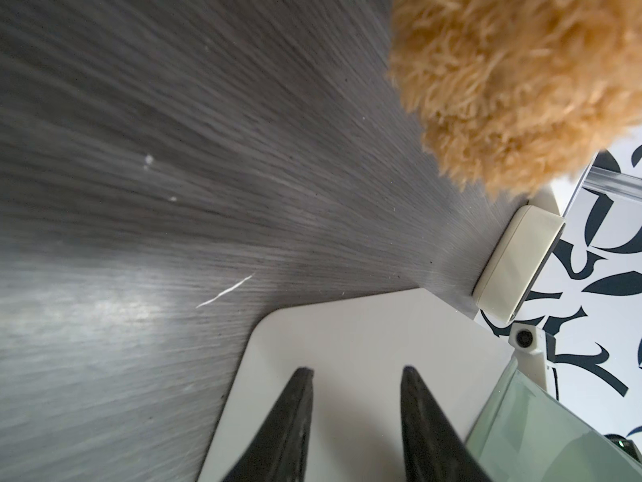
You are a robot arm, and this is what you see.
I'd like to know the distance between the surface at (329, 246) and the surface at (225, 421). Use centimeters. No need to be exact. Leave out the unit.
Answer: 10
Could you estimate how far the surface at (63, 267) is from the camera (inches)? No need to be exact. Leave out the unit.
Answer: 3
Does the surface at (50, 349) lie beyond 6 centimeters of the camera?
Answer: Yes.
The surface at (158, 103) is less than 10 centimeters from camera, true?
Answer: Yes.
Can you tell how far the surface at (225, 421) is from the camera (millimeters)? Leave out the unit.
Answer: 146
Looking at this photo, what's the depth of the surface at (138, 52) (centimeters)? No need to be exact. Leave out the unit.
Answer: 7
